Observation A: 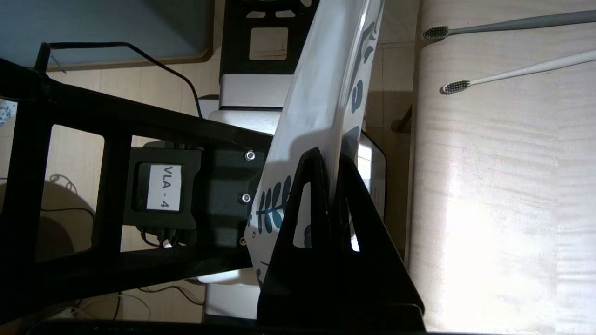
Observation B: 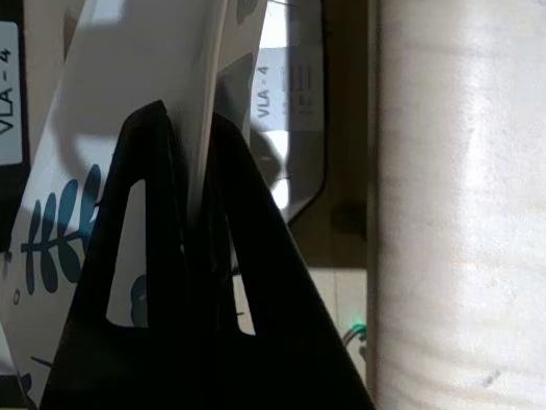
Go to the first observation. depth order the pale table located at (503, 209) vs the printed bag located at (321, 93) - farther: The pale table
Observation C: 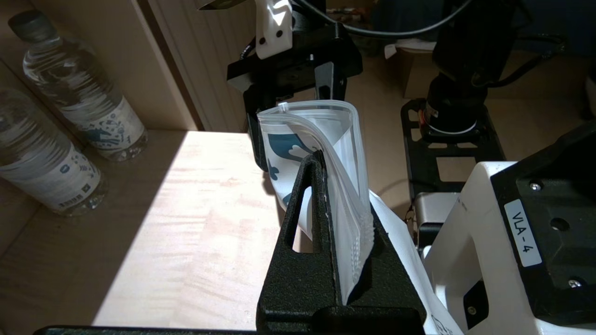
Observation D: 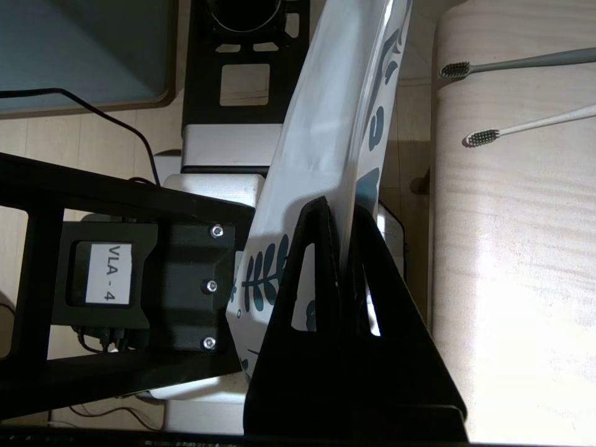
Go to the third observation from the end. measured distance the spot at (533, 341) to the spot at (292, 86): 21.3 inches
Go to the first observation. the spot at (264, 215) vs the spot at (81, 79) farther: The spot at (81, 79)
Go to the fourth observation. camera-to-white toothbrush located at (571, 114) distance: 13.5 inches
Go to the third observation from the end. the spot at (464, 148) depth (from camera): 13.0 inches
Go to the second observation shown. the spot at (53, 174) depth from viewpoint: 6.1 inches
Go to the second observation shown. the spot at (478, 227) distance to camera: 13.2 inches
